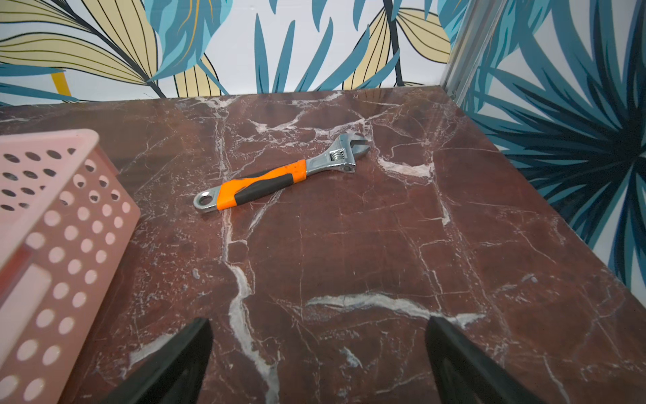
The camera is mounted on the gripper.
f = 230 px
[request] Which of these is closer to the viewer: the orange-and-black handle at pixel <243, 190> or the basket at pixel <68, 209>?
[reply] the basket
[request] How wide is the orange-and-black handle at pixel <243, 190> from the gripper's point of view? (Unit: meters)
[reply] 0.025 m
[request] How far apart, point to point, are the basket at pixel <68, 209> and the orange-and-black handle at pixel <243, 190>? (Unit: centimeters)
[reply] 12.0 cm
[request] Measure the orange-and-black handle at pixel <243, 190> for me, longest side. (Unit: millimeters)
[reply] 115 mm
